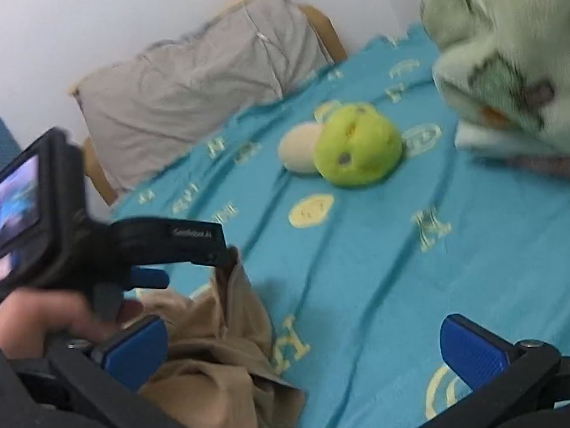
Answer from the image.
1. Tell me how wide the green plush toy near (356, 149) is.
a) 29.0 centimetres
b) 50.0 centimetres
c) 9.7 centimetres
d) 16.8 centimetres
c) 9.7 centimetres
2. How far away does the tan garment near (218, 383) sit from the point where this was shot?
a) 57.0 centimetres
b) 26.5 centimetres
b) 26.5 centimetres
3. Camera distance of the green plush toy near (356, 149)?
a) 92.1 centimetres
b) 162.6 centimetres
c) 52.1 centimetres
c) 52.1 centimetres
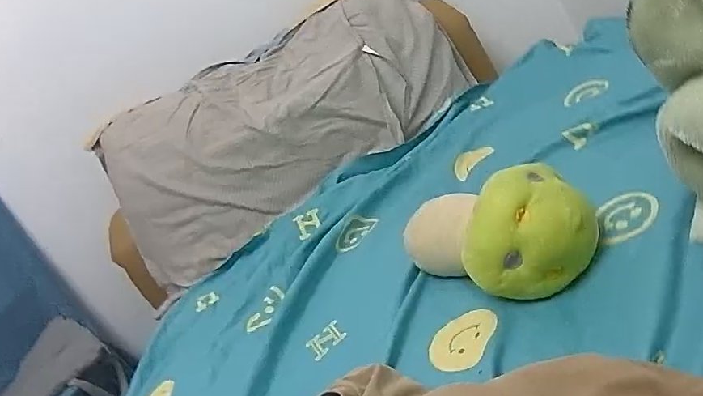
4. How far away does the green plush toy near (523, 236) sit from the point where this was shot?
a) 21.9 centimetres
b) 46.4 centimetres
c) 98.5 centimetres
b) 46.4 centimetres
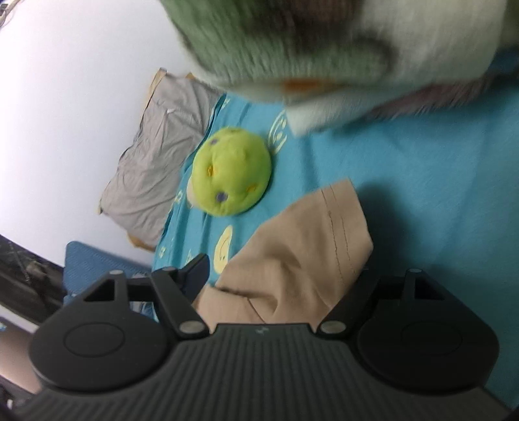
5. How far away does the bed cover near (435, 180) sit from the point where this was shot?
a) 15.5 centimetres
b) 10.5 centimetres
b) 10.5 centimetres
